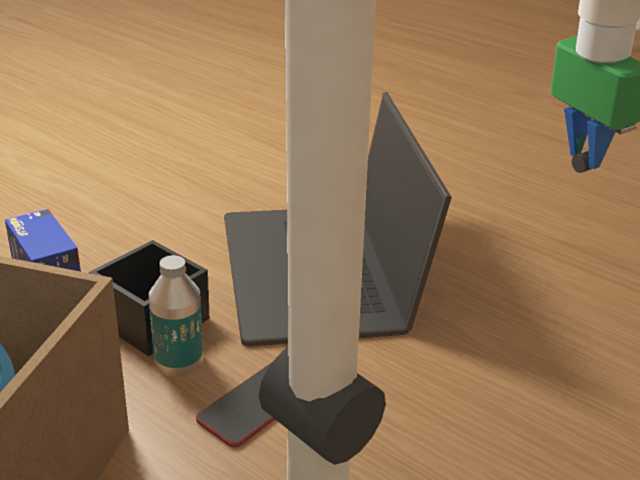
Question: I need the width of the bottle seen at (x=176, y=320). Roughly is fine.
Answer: Just about 60 millimeters.

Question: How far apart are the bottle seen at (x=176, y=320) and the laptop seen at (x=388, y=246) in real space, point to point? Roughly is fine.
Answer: I get 375 millimeters.

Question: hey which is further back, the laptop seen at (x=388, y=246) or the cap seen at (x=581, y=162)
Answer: I'd go with the laptop.

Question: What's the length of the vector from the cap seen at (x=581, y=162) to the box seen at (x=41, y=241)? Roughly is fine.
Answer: Somewhere around 752 millimeters.

